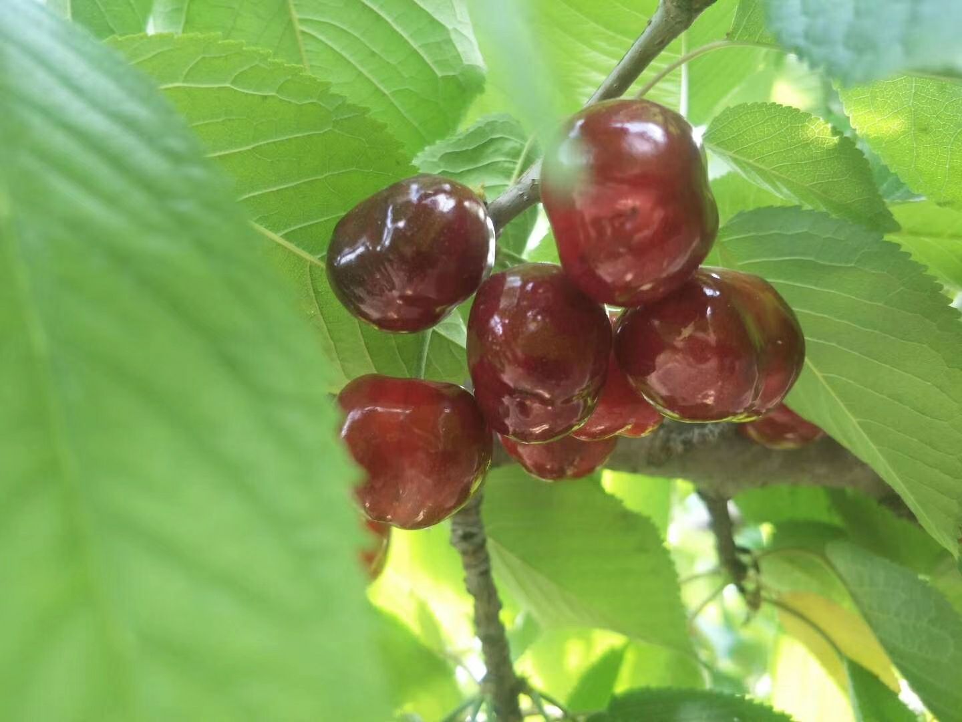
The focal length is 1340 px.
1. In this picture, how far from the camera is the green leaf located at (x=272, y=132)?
About 17.7 cm.
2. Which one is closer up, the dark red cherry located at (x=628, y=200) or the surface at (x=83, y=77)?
The surface at (x=83, y=77).
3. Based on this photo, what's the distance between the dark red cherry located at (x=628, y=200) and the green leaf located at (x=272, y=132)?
About 5.0 cm.
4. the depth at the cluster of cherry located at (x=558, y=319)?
About 17.0 cm.
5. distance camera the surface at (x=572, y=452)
About 20.0 cm.
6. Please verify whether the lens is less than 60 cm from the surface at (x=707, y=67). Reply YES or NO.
YES.
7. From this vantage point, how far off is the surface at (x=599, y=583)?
About 26.3 cm.
